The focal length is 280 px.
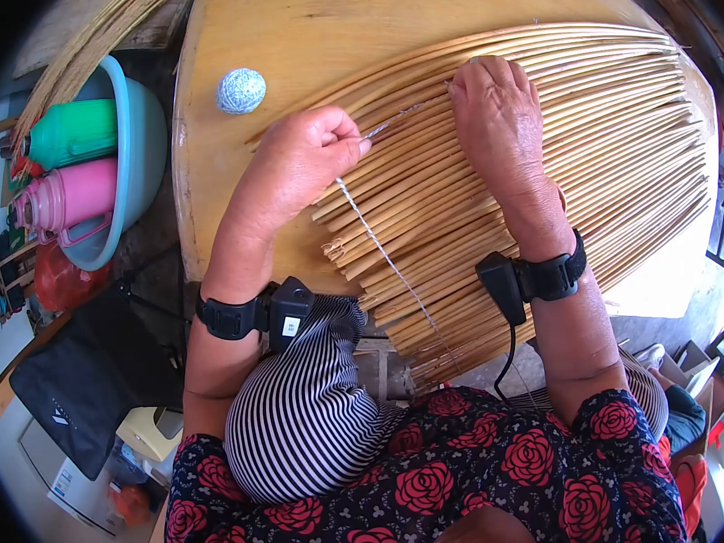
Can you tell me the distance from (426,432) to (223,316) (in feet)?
0.737

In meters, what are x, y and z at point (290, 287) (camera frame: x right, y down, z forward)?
(-0.057, 0.013, 0.219)

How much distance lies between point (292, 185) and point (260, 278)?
81 mm

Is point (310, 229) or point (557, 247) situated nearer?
point (557, 247)

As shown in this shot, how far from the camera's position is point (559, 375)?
21.7cm

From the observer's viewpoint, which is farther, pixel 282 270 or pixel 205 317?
pixel 282 270

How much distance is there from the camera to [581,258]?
0.185 metres

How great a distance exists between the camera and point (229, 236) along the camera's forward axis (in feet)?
0.563

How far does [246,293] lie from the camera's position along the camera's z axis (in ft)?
0.654

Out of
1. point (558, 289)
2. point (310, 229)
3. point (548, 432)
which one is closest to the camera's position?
point (548, 432)

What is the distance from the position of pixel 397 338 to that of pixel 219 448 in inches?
8.28

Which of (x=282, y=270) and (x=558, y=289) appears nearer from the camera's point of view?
(x=558, y=289)

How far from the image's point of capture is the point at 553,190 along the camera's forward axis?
0.608 feet

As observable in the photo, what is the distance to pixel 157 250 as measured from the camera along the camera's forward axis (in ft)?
1.929

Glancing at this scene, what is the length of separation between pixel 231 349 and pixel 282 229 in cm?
13.7

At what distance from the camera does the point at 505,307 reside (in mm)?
233

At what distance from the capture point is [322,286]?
12.23 inches

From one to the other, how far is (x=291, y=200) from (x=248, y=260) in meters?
0.051

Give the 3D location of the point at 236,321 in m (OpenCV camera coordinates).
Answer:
(-0.099, 0.038, 0.202)

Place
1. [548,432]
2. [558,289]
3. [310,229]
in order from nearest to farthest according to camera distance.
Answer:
[548,432], [558,289], [310,229]

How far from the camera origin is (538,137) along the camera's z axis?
0.175 meters

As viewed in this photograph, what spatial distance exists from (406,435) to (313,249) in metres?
0.222

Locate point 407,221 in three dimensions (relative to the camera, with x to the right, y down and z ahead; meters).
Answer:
(0.042, -0.047, 0.255)
